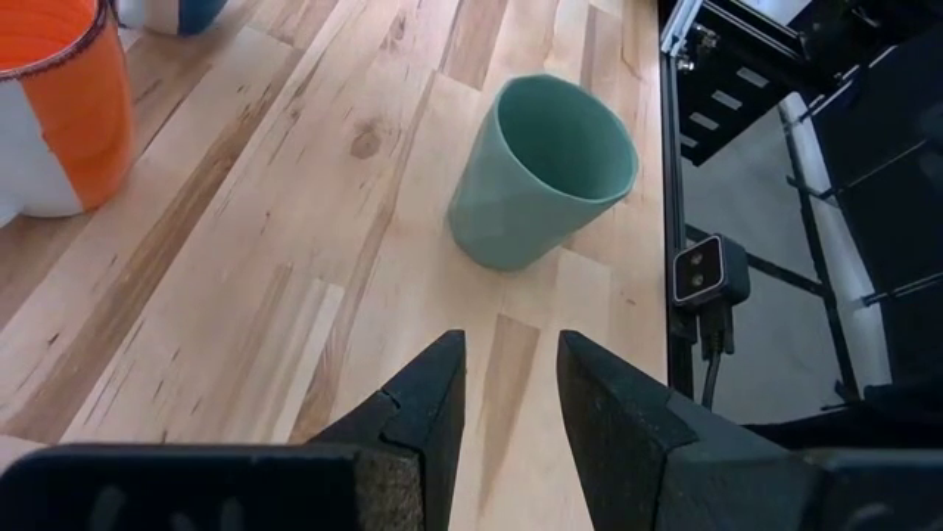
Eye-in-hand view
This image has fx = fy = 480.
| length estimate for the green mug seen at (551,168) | 12.0 centimetres |
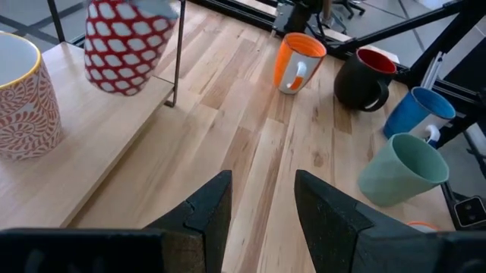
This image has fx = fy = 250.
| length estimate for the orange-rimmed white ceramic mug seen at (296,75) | 12.1 centimetres |
